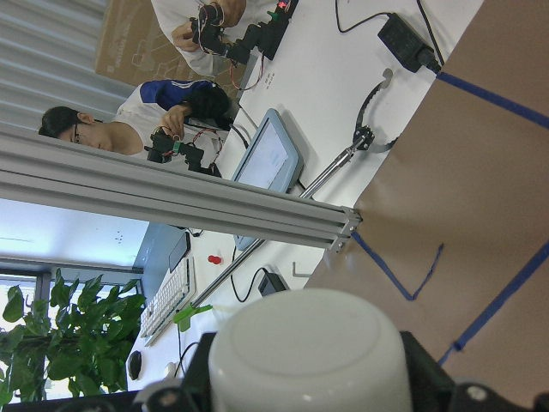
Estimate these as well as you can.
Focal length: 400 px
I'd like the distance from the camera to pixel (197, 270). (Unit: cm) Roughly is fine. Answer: 120
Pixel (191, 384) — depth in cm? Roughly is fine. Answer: 12
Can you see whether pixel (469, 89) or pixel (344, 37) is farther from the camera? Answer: pixel (344, 37)
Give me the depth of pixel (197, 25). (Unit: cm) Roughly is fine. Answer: 114
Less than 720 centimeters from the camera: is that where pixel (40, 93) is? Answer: Yes
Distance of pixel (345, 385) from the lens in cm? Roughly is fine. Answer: 11
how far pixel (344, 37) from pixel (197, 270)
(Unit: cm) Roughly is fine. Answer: 77
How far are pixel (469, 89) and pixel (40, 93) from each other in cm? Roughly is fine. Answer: 319
